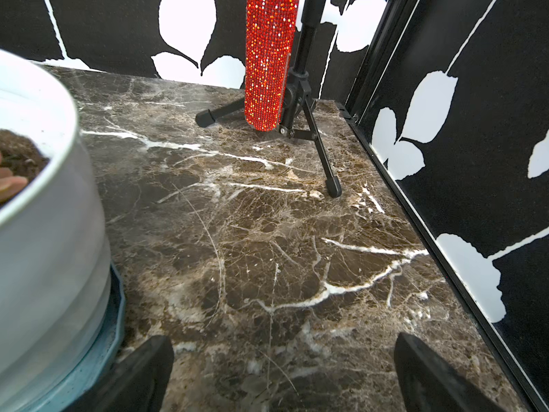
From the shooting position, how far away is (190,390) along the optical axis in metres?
0.13

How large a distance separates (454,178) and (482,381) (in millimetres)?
218

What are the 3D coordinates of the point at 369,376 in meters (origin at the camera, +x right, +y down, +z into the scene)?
(0.066, 0.110, 0.155)

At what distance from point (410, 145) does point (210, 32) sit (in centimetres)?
34.2

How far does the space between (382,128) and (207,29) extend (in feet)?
1.06

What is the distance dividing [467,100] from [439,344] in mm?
267

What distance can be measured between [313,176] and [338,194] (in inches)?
1.53

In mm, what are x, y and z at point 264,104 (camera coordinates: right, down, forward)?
(-9, -90, 223)

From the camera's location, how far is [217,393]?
135mm

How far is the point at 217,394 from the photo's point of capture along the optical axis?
0.13 m

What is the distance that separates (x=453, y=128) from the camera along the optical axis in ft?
0.97

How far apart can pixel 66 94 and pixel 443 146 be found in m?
0.38

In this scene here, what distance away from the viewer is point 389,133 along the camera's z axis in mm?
402

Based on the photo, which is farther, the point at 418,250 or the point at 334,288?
the point at 418,250

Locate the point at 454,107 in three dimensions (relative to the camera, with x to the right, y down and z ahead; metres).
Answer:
(0.233, -0.118, 0.294)

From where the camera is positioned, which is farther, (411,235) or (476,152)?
(476,152)

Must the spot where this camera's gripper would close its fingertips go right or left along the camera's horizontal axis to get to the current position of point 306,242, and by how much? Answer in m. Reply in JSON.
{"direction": "right", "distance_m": 0.027}

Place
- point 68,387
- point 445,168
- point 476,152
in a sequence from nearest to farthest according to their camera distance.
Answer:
point 68,387, point 476,152, point 445,168

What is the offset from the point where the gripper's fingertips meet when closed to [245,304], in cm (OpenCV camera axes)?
(-2.5, 1.5, 7.6)

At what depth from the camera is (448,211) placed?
0.30 metres

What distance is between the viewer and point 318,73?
0.42 metres

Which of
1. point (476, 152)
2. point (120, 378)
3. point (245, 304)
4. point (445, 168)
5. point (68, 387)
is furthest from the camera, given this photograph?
point (445, 168)

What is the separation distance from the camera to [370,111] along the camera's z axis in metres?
0.45

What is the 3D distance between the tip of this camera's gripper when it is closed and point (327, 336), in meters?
0.09

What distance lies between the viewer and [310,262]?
203 mm

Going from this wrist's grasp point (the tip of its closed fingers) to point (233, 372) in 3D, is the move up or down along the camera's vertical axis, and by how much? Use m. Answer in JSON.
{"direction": "down", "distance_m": 0.044}

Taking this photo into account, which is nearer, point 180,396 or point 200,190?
point 180,396
